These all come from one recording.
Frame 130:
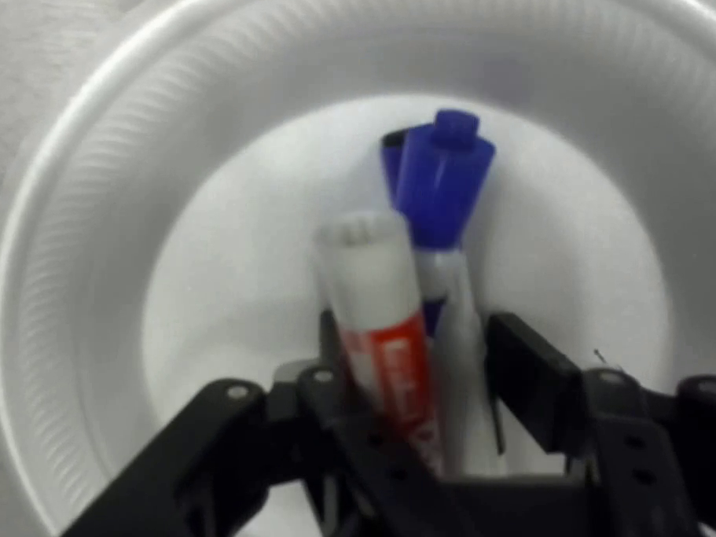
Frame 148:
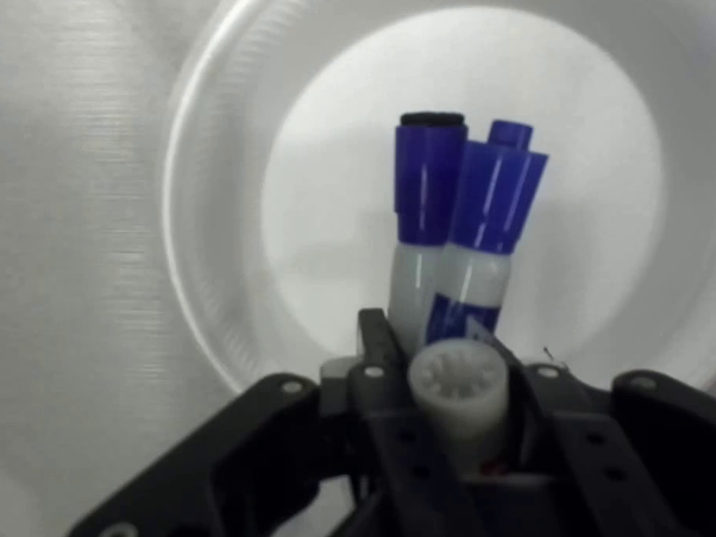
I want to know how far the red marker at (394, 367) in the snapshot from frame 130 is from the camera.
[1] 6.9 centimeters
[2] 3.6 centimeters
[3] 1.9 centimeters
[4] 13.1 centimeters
4
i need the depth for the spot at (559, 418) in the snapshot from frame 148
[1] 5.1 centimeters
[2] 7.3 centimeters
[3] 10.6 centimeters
3
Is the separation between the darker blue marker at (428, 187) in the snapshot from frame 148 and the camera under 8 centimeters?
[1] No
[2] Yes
1
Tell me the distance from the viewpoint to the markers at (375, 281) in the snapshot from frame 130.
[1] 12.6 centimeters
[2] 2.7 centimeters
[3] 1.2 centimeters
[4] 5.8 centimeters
1
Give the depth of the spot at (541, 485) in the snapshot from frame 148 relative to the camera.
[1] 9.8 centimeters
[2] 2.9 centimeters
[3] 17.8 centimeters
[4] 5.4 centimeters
1
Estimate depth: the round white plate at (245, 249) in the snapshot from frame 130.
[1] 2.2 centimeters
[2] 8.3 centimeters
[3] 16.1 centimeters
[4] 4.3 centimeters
3
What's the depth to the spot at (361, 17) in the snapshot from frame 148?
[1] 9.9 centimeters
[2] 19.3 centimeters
2
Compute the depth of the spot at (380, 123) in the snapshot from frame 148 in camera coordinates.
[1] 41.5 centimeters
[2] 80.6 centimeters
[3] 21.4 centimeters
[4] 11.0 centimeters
3
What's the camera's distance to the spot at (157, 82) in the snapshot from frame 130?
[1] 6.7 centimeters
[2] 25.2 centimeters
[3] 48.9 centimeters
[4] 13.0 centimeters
4
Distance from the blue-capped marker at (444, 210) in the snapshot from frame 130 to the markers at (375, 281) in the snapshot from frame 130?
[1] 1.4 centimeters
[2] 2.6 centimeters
2
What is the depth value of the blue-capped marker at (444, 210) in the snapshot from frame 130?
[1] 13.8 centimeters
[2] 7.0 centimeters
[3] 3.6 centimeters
1
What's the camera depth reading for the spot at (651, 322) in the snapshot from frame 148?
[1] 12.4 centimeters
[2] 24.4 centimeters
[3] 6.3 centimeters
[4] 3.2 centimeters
2
